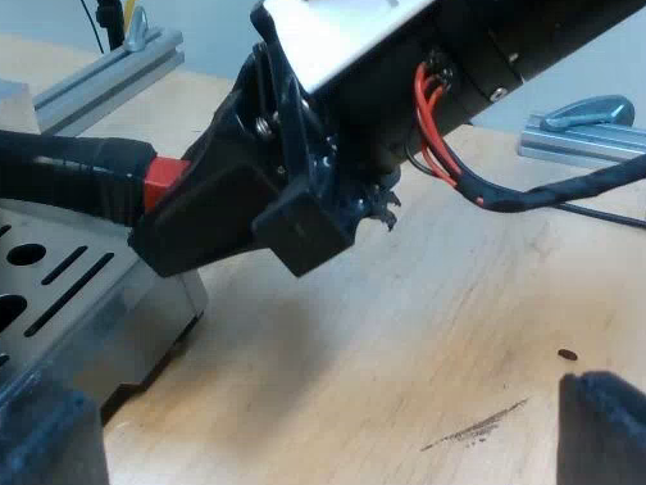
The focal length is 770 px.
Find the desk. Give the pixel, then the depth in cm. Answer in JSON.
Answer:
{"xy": [401, 363], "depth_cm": 41.1}

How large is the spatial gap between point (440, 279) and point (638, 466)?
1.244ft

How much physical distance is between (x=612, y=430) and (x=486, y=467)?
272 mm

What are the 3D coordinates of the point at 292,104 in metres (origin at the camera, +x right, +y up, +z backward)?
(-0.010, 0.044, -0.249)

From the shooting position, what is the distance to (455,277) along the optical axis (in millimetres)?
473

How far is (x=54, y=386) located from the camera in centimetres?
32.9

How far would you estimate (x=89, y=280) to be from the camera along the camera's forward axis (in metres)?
0.38

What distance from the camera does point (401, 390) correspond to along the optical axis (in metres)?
0.40

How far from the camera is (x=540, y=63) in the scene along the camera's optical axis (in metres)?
0.25

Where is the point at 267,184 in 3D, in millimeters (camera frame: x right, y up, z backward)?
(-18, 19, -256)

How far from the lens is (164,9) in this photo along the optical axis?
4.506ft

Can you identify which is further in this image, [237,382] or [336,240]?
[237,382]

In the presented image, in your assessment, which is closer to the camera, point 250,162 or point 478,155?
point 250,162

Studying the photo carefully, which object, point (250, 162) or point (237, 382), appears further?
point (237, 382)

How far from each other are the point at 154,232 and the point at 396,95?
3.74 inches

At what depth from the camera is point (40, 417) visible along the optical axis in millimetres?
103

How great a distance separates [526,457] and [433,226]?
19.2 centimetres

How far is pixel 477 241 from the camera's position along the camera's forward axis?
504mm
